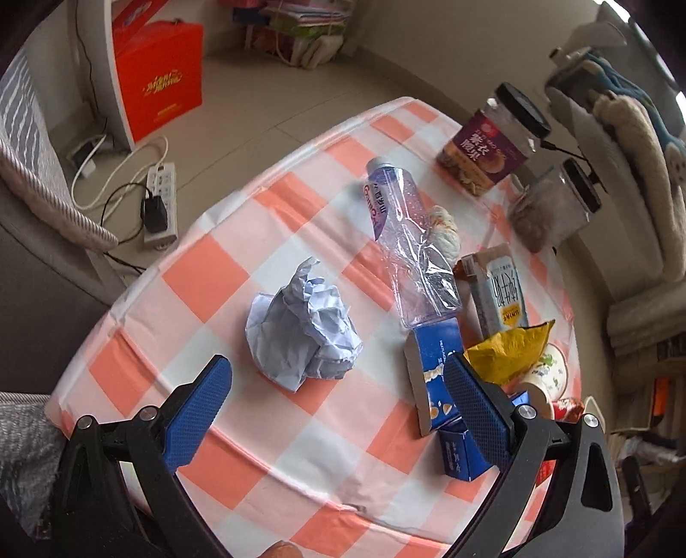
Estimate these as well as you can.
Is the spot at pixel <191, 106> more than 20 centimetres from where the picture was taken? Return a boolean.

True

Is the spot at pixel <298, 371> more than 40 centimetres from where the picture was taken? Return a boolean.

False

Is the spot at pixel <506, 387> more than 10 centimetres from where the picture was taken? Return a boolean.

True

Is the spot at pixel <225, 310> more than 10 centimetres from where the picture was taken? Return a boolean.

True

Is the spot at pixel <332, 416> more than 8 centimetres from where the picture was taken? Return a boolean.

True

